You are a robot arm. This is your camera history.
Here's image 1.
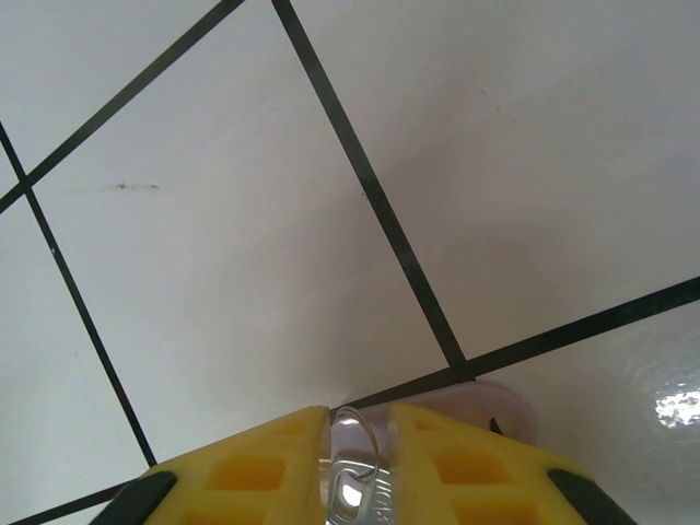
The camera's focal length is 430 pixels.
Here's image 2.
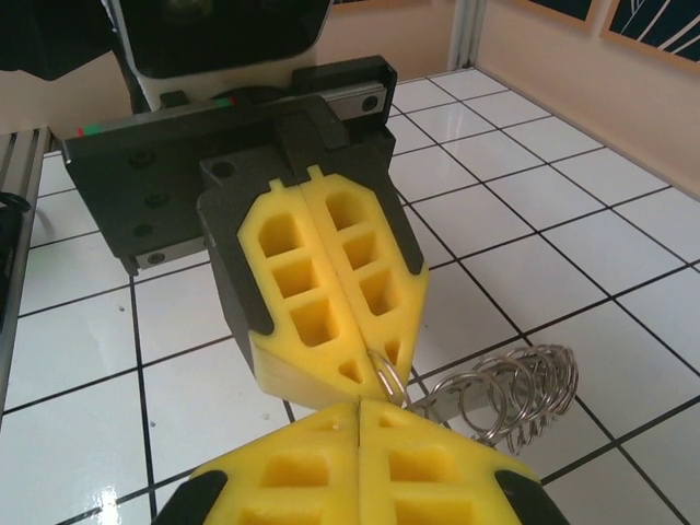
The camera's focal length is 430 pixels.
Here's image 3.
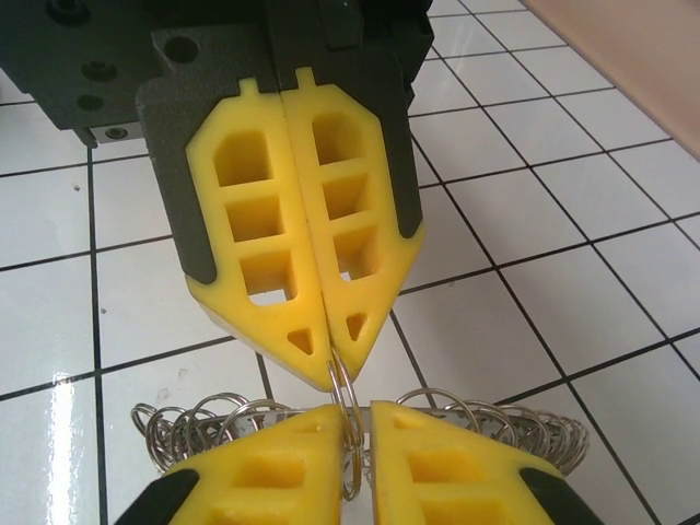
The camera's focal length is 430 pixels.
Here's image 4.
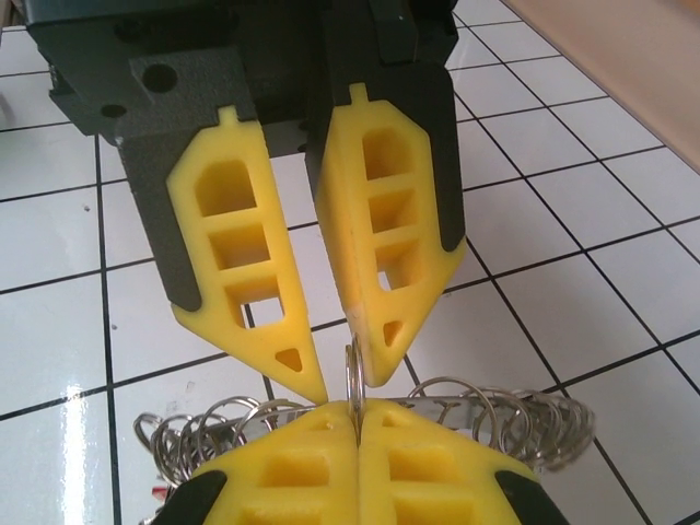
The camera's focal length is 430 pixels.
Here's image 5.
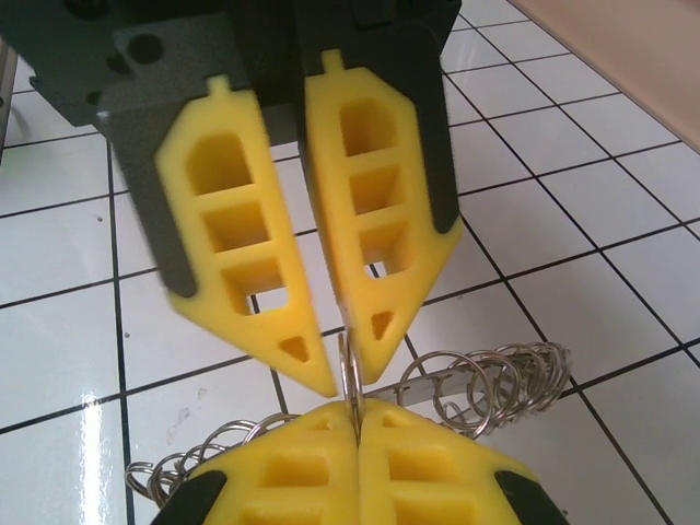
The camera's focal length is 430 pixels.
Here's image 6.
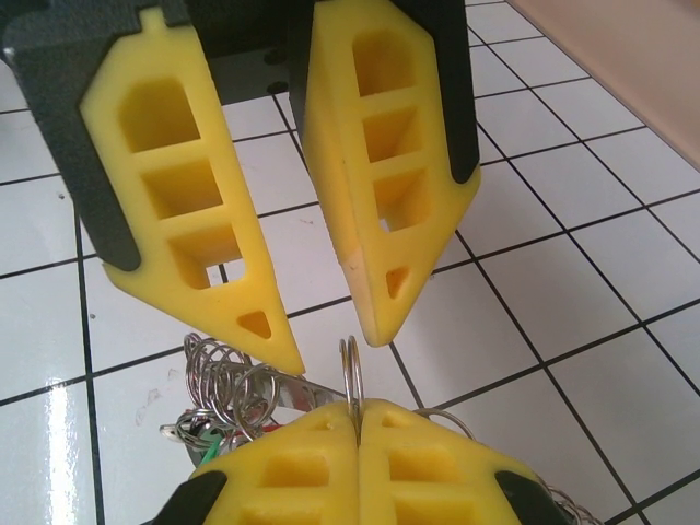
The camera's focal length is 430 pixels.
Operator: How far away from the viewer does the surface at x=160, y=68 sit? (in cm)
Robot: The z-distance from the camera to the surface at x=160, y=68 is 6.7 centimeters.
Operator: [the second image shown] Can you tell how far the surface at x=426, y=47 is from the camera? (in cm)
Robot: The distance between the lens and the surface at x=426, y=47 is 79.0 centimeters.
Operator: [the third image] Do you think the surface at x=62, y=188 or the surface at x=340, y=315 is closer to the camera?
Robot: Between the surface at x=340, y=315 and the surface at x=62, y=188, the nearer to the camera turns out to be the surface at x=340, y=315.
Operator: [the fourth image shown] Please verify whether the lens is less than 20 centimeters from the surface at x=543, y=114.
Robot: no
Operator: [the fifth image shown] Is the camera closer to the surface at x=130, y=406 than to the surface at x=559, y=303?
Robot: yes
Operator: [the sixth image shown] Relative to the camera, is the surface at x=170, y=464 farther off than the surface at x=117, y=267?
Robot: yes
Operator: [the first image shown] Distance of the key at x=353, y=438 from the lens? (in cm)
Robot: Seen from the camera, the key at x=353, y=438 lies at a depth of 10.5 centimeters.
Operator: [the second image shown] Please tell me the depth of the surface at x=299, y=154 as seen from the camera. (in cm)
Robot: From where the picture was taken, the surface at x=299, y=154 is about 11.8 centimeters away.
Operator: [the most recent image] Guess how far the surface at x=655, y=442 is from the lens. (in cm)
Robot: Looking through the camera, the surface at x=655, y=442 is about 29.1 centimeters away.
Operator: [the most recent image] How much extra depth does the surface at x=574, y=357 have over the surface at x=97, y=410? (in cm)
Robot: The distance from the camera to the surface at x=574, y=357 minus the distance to the surface at x=97, y=410 comes out to 5.2 centimeters.
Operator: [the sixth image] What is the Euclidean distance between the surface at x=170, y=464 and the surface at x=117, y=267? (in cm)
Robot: Straight-line distance, the surface at x=170, y=464 to the surface at x=117, y=267: 23.1 centimeters.
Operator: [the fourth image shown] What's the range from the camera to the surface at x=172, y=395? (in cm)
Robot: From where the picture was taken, the surface at x=172, y=395 is about 28.7 centimeters away.
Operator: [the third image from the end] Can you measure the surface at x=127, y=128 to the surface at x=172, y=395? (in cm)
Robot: As the crow flies, the surface at x=127, y=128 to the surface at x=172, y=395 is 24.6 centimeters.
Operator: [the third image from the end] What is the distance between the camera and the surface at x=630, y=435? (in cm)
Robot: As far as I can tell, the surface at x=630, y=435 is 29.6 centimeters from the camera.
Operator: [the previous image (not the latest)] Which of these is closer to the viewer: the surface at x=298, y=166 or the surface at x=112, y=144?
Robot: In the comparison between the surface at x=298, y=166 and the surface at x=112, y=144, the closer to the camera is the surface at x=112, y=144.
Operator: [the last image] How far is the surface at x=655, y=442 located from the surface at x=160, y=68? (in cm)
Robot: The surface at x=655, y=442 and the surface at x=160, y=68 sit about 36.0 centimeters from each other.
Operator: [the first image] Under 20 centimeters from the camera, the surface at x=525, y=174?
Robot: yes
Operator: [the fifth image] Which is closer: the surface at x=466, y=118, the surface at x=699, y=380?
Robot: Comparing how far the surface at x=466, y=118 and the surface at x=699, y=380 are from the camera, the nearer is the surface at x=699, y=380.
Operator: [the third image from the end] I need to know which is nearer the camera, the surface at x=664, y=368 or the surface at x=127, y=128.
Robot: Weighing the surface at x=664, y=368 against the surface at x=127, y=128 for camera distance, the nearer is the surface at x=127, y=128.
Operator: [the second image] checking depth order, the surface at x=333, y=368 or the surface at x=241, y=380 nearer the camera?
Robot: Comparing how far the surface at x=333, y=368 and the surface at x=241, y=380 are from the camera, the nearer is the surface at x=333, y=368.
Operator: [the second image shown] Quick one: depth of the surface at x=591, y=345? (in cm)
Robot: The distance between the lens and the surface at x=591, y=345 is 35.3 centimeters.
